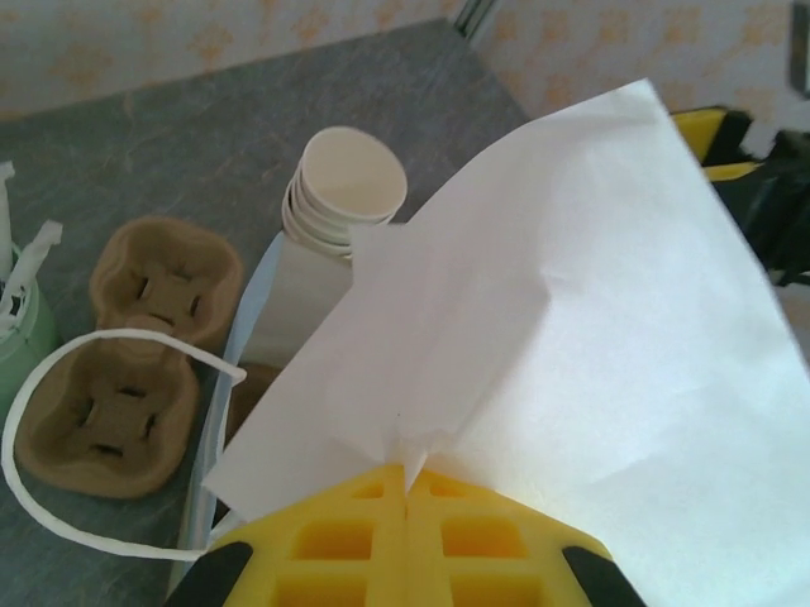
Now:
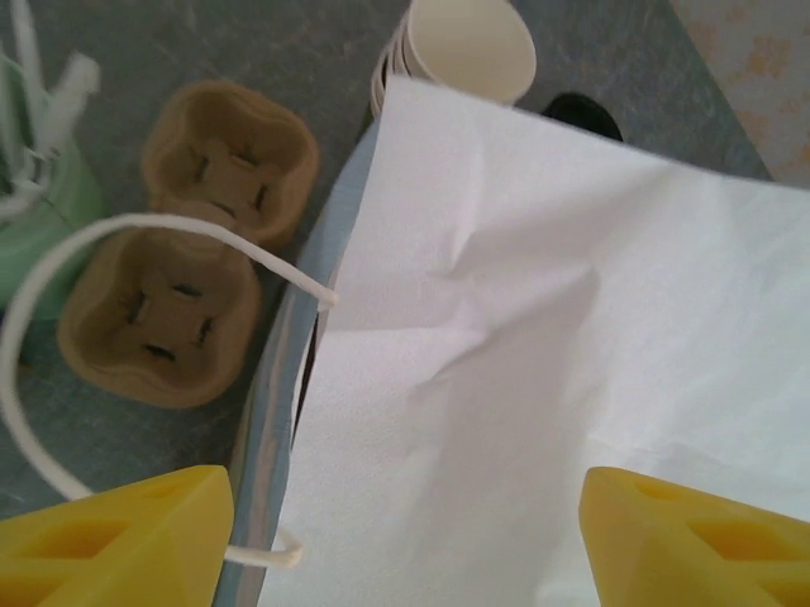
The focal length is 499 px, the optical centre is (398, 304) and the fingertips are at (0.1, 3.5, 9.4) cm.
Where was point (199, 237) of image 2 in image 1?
[141, 343]
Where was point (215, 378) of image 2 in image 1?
[161, 463]
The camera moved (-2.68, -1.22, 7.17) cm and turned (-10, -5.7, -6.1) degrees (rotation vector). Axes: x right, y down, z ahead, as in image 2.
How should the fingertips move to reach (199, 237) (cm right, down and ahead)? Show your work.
Match in image 1: (141, 343)
Lens distortion: small
Corrected for the turn = (141, 343) rotated by (10, 5.7, 6.1) degrees = (202, 232)
Shift in y = 232 - 237 = -5 px, too small to triangulate
Depth: about 31.3 cm
Right of the camera: about -12.6 cm
Down from the camera: about -4.3 cm
From the fingertips = (right, down, depth) - fingertips = (-12.6, -4.3, 31.3) - (0.1, 3.5, 9.4) = (-12.7, -7.8, 21.9) cm
Between the fingers? no
